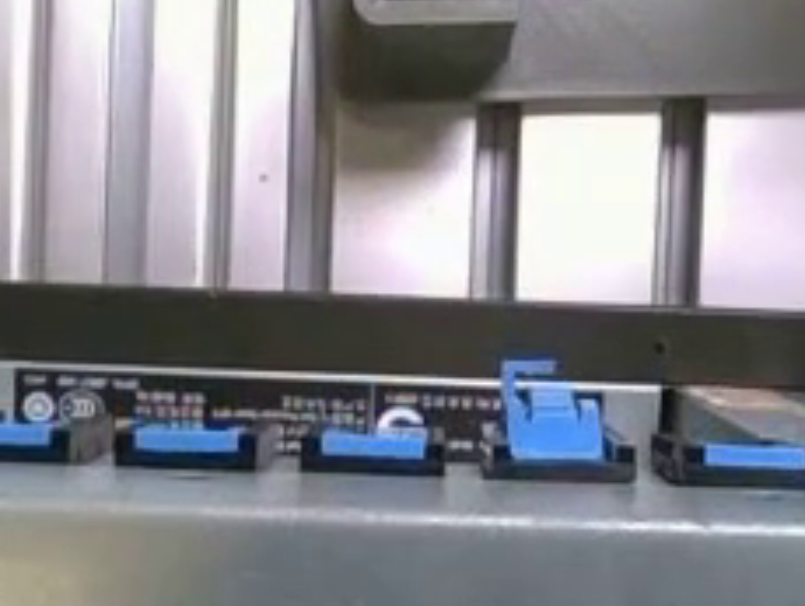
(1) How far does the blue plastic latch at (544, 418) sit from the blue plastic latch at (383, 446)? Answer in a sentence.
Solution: The segment joining the blue plastic latch at (383, 446) and the blue plastic latch at (544, 418) has a length of 20 millimeters.
